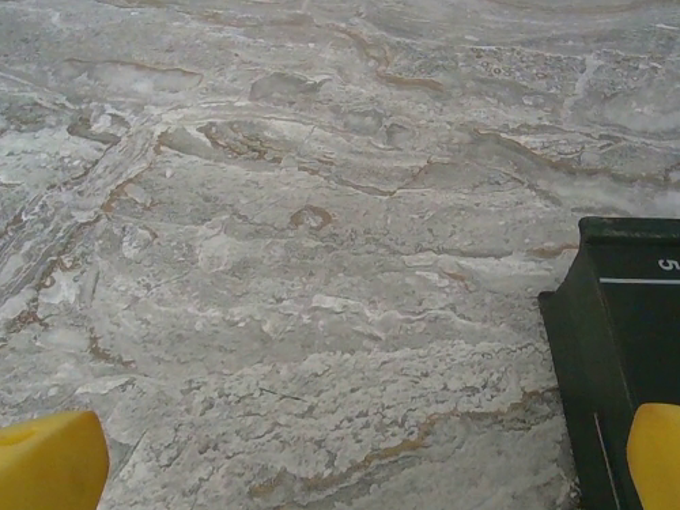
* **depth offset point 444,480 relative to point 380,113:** -86 millimetres
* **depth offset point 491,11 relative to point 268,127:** 52 millimetres
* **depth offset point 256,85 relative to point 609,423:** 119 millimetres
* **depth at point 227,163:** 213 millimetres
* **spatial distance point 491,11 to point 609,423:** 232 millimetres
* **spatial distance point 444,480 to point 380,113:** 150 millimetres
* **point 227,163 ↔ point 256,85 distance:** 51 millimetres
